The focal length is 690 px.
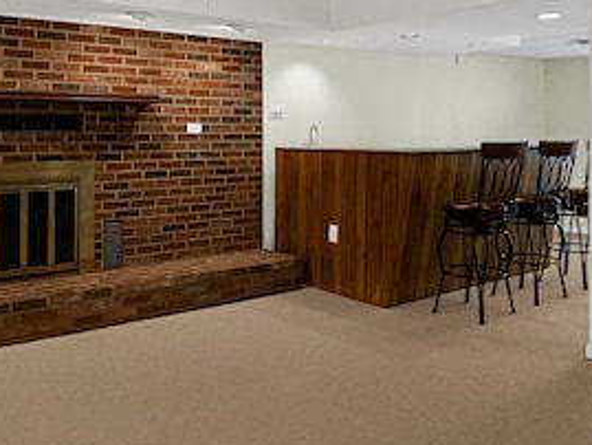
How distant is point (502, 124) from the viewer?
846 centimetres

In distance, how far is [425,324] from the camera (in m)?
4.74

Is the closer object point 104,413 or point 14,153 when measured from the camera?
point 104,413

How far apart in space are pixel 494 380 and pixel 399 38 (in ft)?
10.8

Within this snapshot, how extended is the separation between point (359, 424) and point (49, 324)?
2.24 meters

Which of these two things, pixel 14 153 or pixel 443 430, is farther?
pixel 14 153

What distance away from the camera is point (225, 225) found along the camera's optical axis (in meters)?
5.97

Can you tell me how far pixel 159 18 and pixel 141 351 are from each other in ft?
7.63

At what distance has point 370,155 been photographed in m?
5.17

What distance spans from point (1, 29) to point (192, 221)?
6.95 feet

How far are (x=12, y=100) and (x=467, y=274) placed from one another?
3.46m

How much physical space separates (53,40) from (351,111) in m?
3.02

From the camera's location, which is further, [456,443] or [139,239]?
[139,239]

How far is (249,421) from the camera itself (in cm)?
323

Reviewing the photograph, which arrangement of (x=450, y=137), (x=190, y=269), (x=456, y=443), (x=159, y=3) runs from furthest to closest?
(x=450, y=137) > (x=190, y=269) > (x=159, y=3) > (x=456, y=443)

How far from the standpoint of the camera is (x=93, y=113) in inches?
200

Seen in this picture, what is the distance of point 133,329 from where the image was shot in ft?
15.2

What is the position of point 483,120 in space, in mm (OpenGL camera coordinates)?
(2221, 1239, -8216)

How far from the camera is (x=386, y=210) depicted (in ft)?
17.0

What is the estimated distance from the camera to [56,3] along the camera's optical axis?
4.15 meters

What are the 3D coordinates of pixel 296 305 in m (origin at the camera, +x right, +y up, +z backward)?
(-0.01, -0.59, -5.26)

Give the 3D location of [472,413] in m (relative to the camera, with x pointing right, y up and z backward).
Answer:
(0.80, -0.86, -3.34)

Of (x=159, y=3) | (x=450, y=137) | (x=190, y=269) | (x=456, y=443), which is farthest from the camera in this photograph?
(x=450, y=137)
